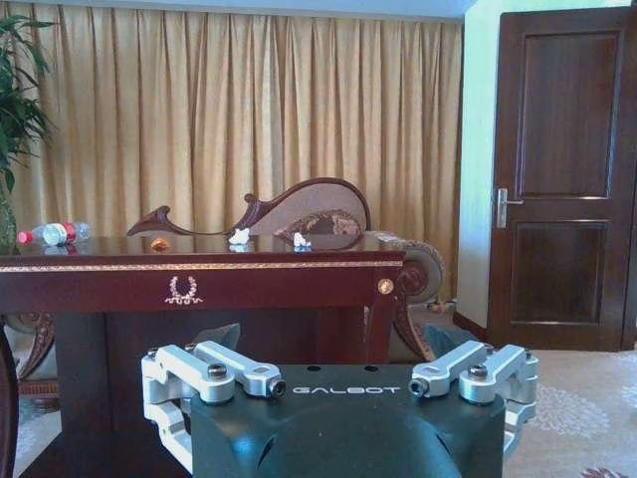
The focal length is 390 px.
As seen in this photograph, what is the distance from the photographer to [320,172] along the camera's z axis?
3187 mm

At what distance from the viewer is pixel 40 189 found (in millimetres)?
2911

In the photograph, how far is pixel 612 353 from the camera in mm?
2355

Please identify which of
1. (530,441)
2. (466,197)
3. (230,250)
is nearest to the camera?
(230,250)

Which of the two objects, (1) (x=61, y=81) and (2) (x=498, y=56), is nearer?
(2) (x=498, y=56)

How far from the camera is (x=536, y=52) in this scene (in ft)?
7.38

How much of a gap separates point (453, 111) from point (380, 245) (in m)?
2.55

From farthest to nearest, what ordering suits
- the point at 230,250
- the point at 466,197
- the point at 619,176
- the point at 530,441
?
the point at 466,197 > the point at 619,176 > the point at 530,441 > the point at 230,250

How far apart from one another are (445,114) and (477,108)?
0.67m

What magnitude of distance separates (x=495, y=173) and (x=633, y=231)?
2.916 feet

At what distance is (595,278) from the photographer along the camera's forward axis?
2.35 m

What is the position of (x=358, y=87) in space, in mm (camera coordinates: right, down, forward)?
(363, -1247, 3142)

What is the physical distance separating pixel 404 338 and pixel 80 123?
2.79 m

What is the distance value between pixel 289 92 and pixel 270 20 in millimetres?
546

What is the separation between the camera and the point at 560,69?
7.374 ft

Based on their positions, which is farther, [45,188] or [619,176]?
[45,188]

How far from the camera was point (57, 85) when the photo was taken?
2.87 m

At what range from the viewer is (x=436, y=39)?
317.0 centimetres

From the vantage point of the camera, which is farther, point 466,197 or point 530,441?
point 466,197

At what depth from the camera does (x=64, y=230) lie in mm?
1130

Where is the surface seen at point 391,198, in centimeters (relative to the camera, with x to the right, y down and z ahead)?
(65.2, -35.7, 327.2)

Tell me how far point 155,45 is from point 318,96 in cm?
129.2

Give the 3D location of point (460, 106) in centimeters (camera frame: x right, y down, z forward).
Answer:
(121.8, -112.5, 322.5)
